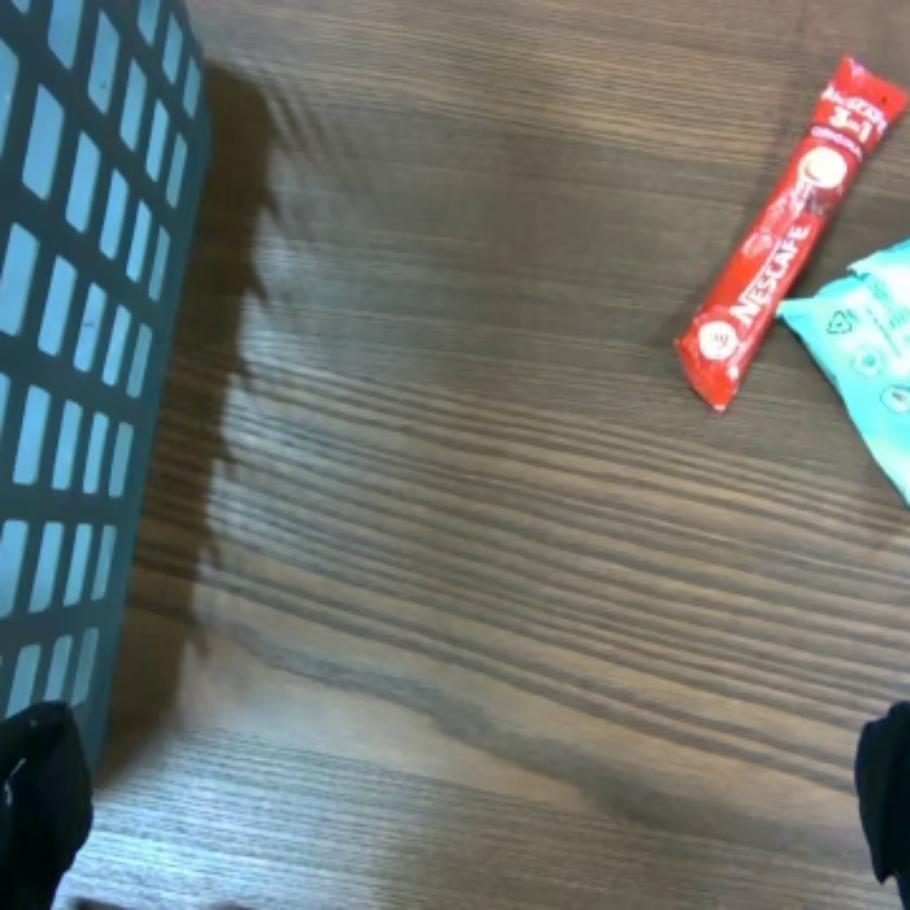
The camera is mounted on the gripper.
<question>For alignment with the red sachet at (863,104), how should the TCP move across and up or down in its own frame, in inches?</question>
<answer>Right 6.1 in, up 2.1 in</answer>
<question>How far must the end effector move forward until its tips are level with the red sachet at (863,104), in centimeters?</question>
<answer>29.2 cm</answer>
